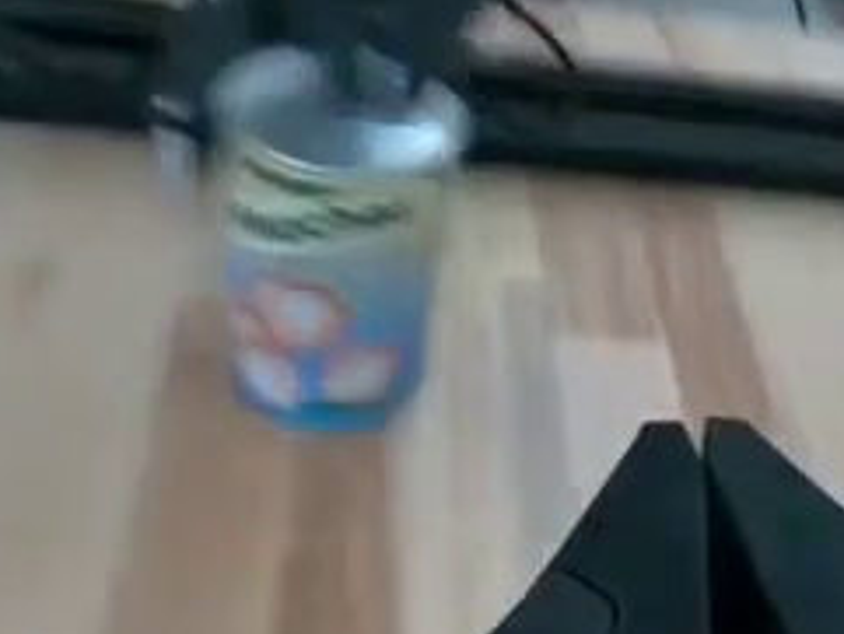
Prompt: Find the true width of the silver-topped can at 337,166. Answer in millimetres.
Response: 59

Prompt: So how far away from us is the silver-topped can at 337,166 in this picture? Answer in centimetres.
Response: 29.5

